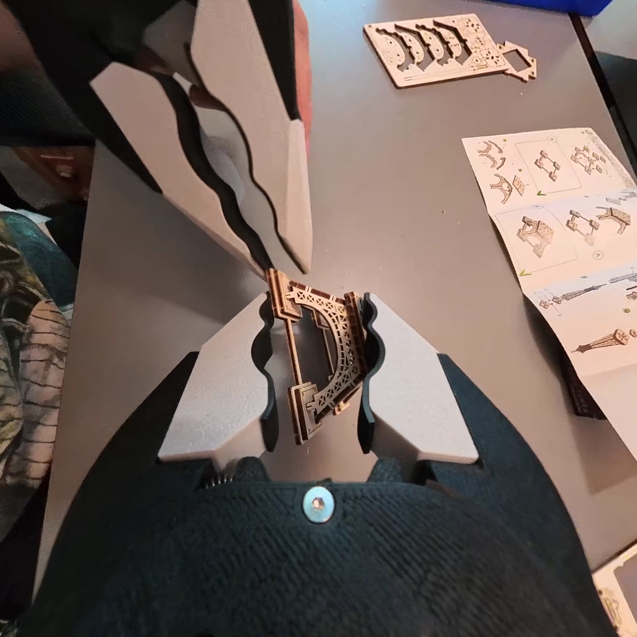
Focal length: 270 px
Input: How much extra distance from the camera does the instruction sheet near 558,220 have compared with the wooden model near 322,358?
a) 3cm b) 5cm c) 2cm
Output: b
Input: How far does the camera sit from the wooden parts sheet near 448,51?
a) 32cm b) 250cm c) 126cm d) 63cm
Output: a
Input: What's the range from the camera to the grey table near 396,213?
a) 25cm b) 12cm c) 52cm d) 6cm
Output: a
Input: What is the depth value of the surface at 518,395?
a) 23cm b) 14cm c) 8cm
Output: a
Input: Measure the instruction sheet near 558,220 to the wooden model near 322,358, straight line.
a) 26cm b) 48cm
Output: a
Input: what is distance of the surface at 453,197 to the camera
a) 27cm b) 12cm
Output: a
